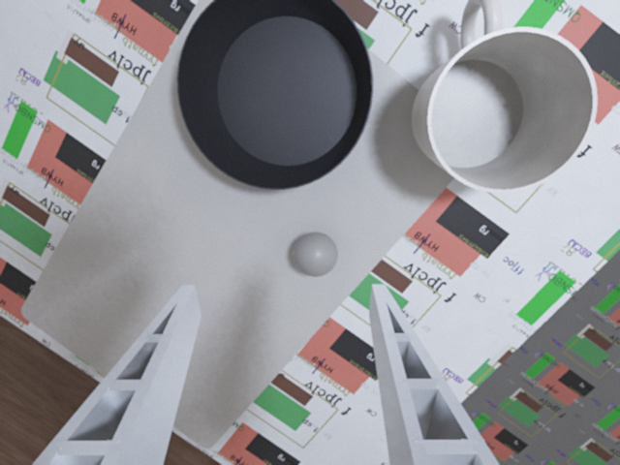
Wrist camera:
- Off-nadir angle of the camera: 17°
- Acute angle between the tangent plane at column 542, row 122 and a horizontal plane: 89°
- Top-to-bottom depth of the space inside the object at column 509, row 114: 4.2 inches
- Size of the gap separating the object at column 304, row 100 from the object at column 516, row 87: 1.3 inches
